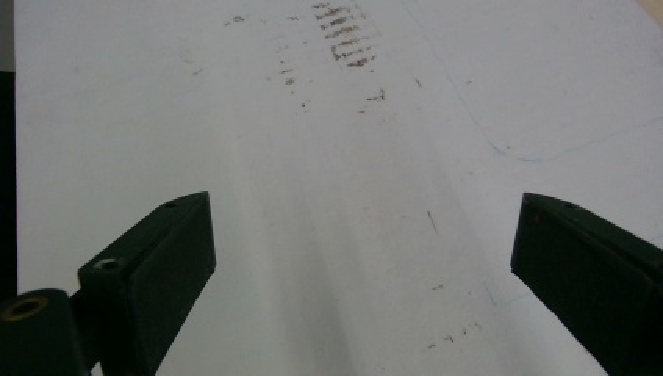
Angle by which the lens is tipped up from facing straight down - 22°
